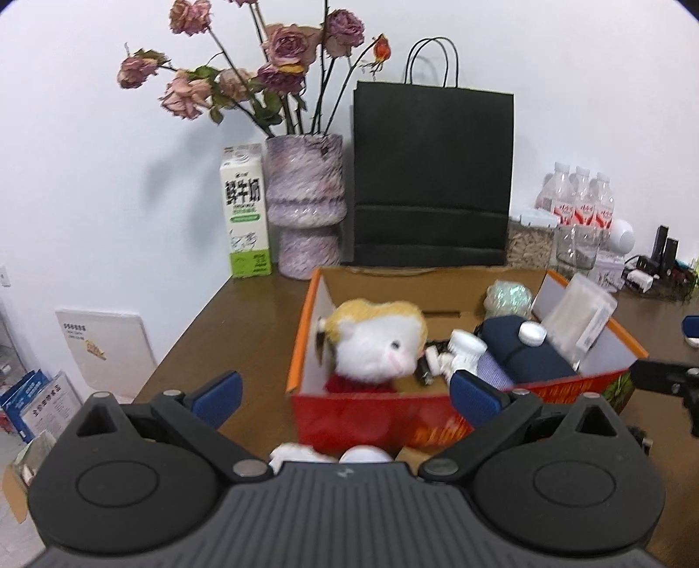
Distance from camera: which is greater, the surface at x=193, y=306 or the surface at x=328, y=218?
the surface at x=193, y=306
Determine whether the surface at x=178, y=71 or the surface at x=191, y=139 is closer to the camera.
the surface at x=178, y=71
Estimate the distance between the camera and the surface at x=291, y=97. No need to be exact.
16 inches
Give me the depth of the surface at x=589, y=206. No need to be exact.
20 inches
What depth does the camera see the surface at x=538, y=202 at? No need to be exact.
22 inches
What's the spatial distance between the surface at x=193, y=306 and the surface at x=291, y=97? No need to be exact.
21 inches
